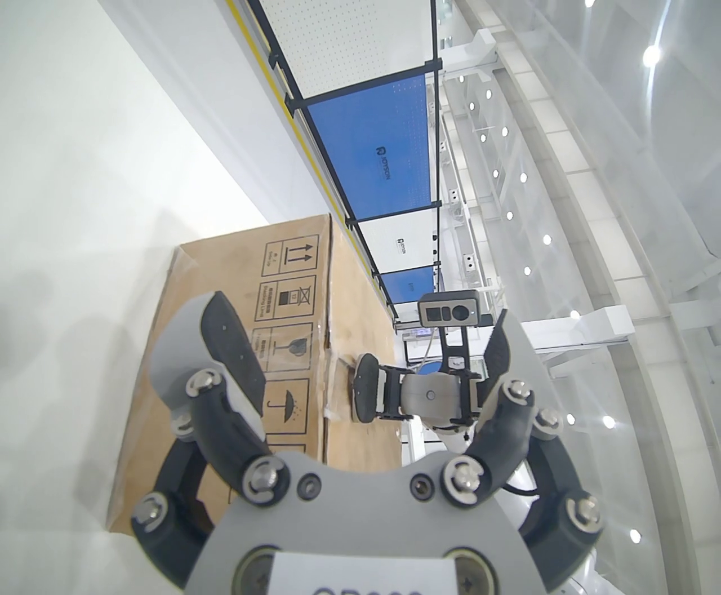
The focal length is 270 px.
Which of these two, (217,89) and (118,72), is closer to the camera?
(118,72)

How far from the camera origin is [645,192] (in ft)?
14.28

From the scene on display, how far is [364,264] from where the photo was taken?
12.478 feet

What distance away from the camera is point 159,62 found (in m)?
0.90

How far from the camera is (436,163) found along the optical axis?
2594 millimetres

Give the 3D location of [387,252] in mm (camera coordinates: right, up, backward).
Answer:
(310, 645, -3769)

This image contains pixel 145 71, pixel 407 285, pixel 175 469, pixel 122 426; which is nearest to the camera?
pixel 175 469

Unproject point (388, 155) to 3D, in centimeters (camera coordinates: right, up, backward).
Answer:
(20.5, 131.3, -244.6)

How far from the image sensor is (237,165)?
4.285ft

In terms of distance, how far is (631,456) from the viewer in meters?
4.63

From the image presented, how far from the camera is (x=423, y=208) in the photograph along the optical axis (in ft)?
10.14

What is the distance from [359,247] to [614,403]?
19.225 ft

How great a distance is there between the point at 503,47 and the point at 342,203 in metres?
7.11

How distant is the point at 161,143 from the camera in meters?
0.26

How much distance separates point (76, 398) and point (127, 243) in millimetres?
124

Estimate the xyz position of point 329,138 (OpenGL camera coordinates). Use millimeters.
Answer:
(-315, 1362, -2264)

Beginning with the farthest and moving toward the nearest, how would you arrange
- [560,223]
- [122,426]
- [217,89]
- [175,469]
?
[560,223] > [217,89] > [122,426] > [175,469]

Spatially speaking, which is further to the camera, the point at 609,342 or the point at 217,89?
the point at 609,342

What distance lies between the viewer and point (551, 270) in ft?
19.93

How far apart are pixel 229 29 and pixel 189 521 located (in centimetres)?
208.9

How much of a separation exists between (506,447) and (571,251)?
7.13m

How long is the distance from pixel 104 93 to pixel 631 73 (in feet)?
22.91
